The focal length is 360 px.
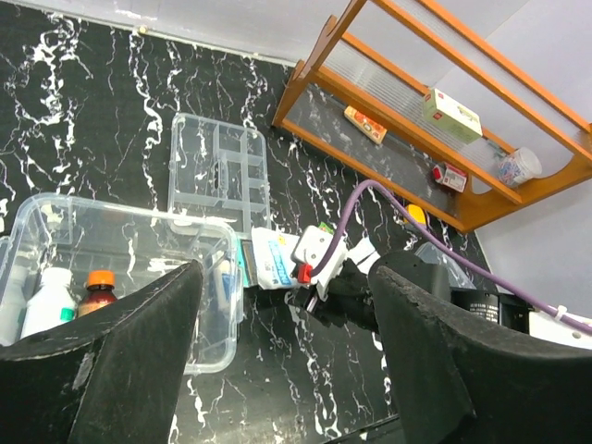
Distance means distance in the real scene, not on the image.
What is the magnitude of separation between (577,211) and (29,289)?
92.0cm

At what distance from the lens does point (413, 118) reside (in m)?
0.64

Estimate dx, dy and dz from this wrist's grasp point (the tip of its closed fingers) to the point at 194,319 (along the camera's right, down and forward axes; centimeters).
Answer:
(-3.5, 1.8, -0.7)

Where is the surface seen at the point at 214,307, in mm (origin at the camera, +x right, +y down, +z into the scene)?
(-90, 100, 435)

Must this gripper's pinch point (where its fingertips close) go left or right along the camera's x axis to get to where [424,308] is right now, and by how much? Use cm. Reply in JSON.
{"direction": "right", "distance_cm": 3.7}

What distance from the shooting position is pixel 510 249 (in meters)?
0.83

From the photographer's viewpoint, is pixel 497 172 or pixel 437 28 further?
pixel 497 172

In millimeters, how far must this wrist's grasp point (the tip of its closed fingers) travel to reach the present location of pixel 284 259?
394

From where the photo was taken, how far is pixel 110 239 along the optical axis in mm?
435

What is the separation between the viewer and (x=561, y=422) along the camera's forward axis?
5.0cm

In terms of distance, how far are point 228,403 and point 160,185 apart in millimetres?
317

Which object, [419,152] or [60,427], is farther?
[419,152]

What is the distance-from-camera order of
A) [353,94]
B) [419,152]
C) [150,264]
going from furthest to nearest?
[419,152] → [353,94] → [150,264]

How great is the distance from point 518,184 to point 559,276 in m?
0.23

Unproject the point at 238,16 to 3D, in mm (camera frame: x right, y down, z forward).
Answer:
(-97, -396, 684)

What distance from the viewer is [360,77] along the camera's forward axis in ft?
2.03

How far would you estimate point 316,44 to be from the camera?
1.962 feet

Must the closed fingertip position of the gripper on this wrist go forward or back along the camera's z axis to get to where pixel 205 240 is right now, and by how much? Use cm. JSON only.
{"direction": "forward", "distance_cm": 30.3}

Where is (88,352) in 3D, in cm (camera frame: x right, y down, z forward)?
(-3.8, 2.4, 6.7)

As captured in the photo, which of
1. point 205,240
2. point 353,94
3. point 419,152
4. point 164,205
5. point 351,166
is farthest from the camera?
point 419,152

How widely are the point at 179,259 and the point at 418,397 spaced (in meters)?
0.45

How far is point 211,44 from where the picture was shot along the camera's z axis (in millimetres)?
698

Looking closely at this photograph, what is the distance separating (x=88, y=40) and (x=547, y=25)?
2.954ft

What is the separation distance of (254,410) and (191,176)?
349 millimetres

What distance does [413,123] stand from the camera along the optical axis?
25.02 inches

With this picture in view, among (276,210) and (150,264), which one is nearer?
(150,264)

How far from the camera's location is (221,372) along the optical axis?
0.47m
